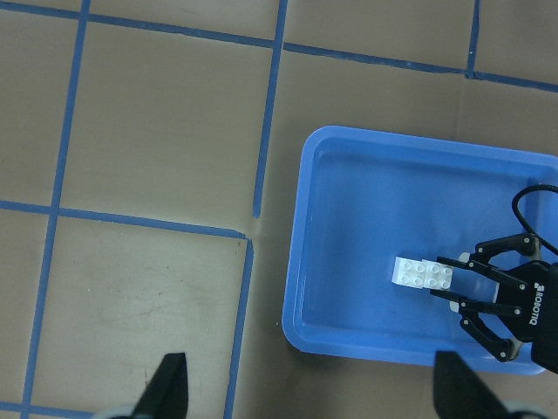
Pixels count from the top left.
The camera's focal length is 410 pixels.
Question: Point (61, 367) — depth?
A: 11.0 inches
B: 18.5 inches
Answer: B: 18.5 inches

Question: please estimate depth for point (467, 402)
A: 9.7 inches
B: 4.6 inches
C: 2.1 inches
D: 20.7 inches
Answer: B: 4.6 inches

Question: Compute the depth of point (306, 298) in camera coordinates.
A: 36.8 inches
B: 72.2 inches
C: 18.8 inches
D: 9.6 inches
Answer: C: 18.8 inches

